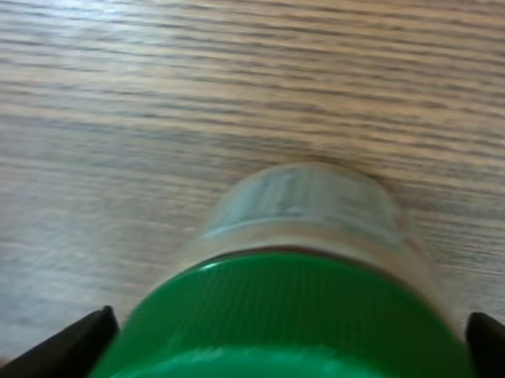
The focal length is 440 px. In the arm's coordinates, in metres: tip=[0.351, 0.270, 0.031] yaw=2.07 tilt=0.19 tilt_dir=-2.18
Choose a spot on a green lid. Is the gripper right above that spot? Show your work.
Green lid: pixel (281, 333)
Going straight down, the gripper lands at: (301, 250)
Gap right in the picture ≈ 0.002 m
Gap up in the picture ≈ 0.022 m (measured parallel to the ground, though from here the point appears below the landing spot)
Picture right, in the arm's axes = (cos(yaw), sin(yaw)) = (cos(2.07), sin(2.07)) = (-0.479, 0.878)
Picture up, in the arm's axes = (-sin(yaw), cos(yaw)) = (-0.878, -0.479)
Move = gap right * picture right + gap up * picture up = 0.002 * (-0.479, 0.878) + 0.022 * (-0.878, -0.479) = (-0.020, -0.009) m
Goal = tip + move = (0.351, 0.270) + (-0.020, -0.009) = (0.331, 0.261) m
Distance to move = sqrt((-0.020)^2 + (-0.009)^2) = 0.022 m
Lined up (within 0.02 m)? 0.022 >= 0.02, so no
